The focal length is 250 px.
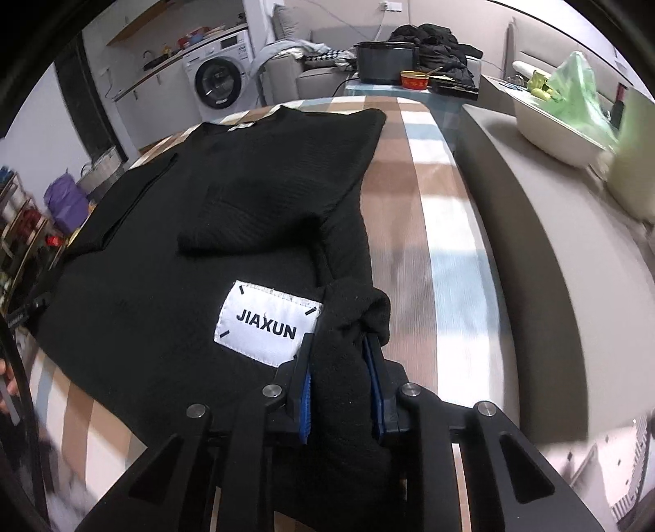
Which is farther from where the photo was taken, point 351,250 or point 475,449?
point 351,250

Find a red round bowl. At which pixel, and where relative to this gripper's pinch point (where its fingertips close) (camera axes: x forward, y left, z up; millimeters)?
(414, 79), offset (626, -323, 871)

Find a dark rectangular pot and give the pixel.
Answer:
[386, 61]

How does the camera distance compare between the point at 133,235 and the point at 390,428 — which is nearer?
the point at 390,428

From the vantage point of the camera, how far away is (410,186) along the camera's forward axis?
0.221 metres

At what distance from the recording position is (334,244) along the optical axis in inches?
6.34

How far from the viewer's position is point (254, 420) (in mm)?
64

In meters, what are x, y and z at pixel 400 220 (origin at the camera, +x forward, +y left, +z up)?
(0.196, -0.052, 0.048)

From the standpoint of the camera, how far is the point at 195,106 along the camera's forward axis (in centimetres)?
179.2

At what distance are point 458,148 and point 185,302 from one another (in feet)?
1.167

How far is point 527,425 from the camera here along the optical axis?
0.305ft

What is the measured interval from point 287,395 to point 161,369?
4.48 inches

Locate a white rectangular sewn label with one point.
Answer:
(268, 323)

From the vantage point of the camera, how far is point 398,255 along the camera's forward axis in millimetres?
175

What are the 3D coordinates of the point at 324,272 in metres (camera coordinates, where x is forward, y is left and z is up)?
(0.155, 0.008, 0.005)

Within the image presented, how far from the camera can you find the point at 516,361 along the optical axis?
12.3 cm

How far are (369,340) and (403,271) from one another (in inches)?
2.74

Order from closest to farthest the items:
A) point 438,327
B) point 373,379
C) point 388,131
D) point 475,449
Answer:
point 475,449
point 373,379
point 438,327
point 388,131

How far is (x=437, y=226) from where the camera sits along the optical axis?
18.8 cm

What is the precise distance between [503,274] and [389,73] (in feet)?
3.744
